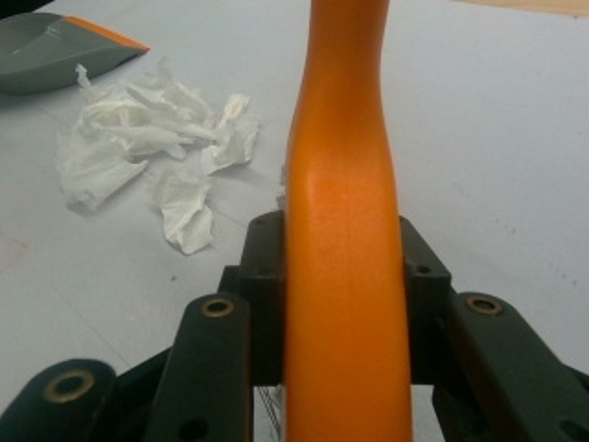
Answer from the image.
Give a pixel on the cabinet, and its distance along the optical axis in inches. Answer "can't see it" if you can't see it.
can't see it
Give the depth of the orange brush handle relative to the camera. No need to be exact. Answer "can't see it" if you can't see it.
Approximately 3 inches.
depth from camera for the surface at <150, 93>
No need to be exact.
The surface at <150, 93> sits about 11 inches away.
